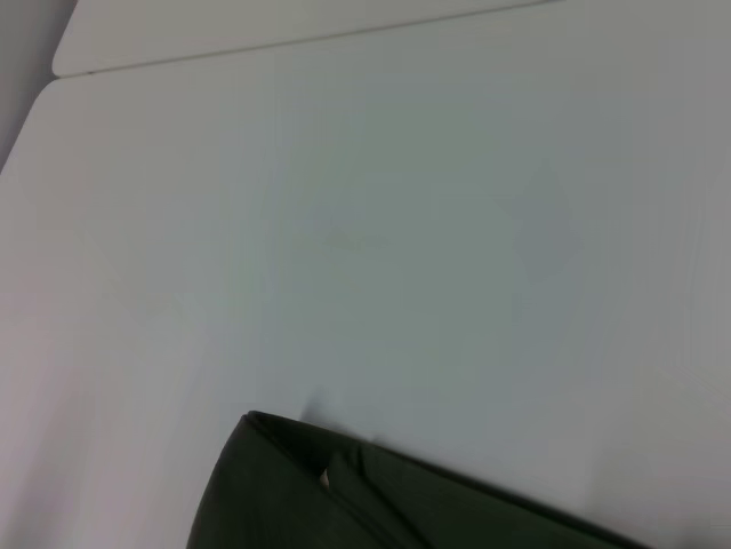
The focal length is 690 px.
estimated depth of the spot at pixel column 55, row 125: 0.654 meters
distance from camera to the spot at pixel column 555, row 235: 0.312 meters
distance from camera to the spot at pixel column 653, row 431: 0.258 meters
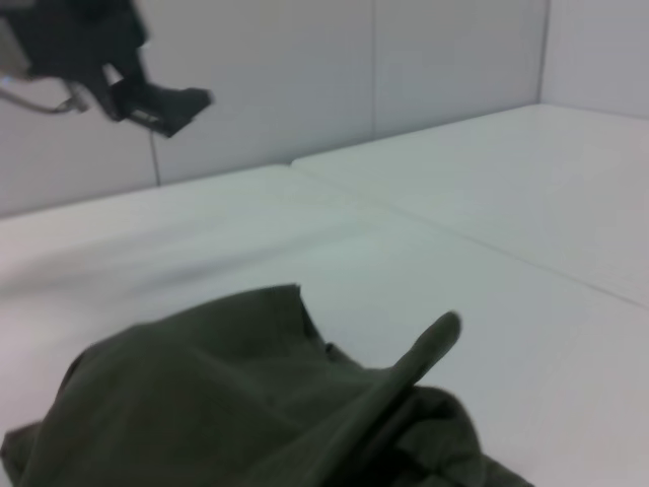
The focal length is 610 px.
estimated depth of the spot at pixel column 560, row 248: 0.615 meters
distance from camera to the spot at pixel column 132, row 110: 0.525 meters
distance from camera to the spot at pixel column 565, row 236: 0.639 meters
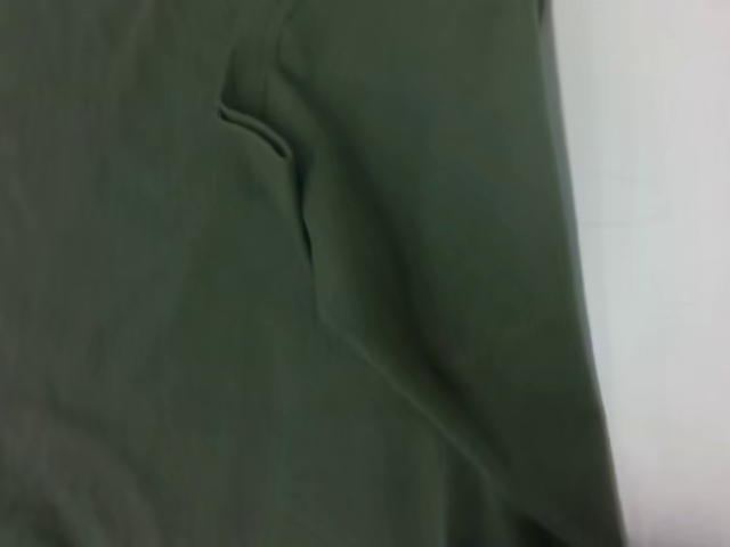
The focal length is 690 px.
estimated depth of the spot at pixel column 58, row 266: 0.306 meters
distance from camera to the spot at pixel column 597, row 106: 0.211 meters
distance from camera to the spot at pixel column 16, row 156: 0.331 meters
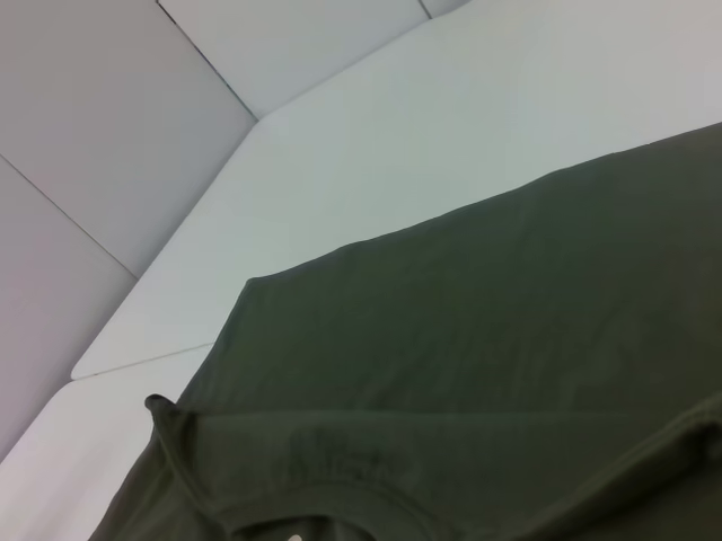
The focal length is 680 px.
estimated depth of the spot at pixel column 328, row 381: 0.488 meters
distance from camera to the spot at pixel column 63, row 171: 0.970 meters
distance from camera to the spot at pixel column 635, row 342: 0.334 meters
